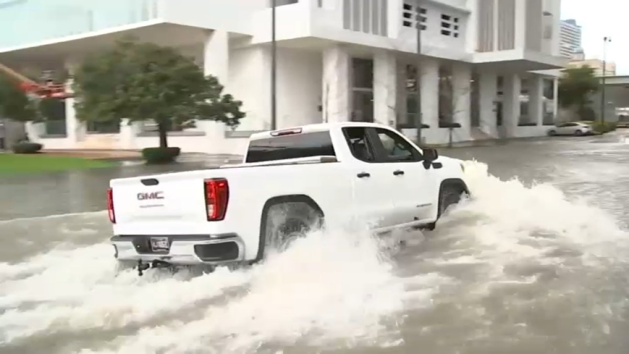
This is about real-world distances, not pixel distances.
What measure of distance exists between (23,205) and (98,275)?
805 centimetres

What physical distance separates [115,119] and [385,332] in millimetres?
23116

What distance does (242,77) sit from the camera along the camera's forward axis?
3944cm

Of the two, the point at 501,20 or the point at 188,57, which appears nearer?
the point at 188,57

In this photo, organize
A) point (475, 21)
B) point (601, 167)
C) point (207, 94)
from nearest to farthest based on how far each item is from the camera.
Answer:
point (601, 167), point (207, 94), point (475, 21)

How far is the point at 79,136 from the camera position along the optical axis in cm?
4722

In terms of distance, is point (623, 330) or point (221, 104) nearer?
point (623, 330)

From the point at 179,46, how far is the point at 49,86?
8.60 metres

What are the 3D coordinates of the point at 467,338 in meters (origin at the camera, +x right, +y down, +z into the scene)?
(1.20, 1.26, 5.28)

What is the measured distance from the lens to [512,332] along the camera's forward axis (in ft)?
17.7

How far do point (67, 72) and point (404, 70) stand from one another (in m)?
21.8

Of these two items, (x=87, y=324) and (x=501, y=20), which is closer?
(x=87, y=324)

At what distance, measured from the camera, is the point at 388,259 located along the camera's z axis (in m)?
8.06

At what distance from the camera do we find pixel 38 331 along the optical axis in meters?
5.79

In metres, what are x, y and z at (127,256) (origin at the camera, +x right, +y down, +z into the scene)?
(-1.96, 0.83, 7.09)

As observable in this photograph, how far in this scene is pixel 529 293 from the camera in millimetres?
6535

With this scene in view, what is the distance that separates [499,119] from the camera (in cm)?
5978

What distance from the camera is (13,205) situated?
14852 mm

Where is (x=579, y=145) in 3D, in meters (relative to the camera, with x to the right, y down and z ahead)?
(15.63, -1.89, 39.91)

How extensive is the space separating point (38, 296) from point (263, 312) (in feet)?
8.41

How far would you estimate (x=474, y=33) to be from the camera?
51.2m

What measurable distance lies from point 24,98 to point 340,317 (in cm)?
3949

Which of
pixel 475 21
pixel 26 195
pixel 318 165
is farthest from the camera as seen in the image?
pixel 475 21
